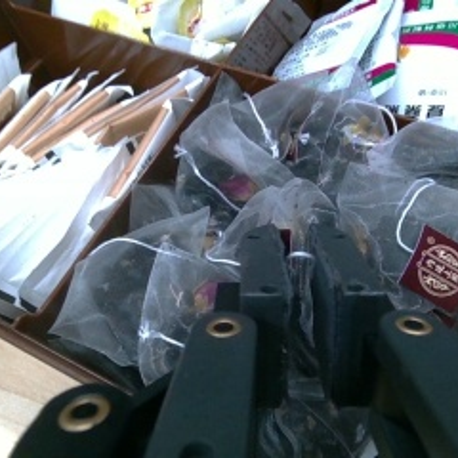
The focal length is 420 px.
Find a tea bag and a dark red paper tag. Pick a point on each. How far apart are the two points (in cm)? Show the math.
Tea bag: at (287, 214), depth ≈ 11.3 cm
Dark red paper tag: at (437, 268), depth ≈ 12.2 cm
Offset across the image ≈ 4.8 cm
Depth offset = 12.2 − 11.3 = 0.9 cm
Straight-line distance = √(offset across the image² + depth offset²) = √(4.8² + 0.9²) = 4.9 cm
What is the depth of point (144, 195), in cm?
14.5
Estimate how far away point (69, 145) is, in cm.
15.4
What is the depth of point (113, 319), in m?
0.121
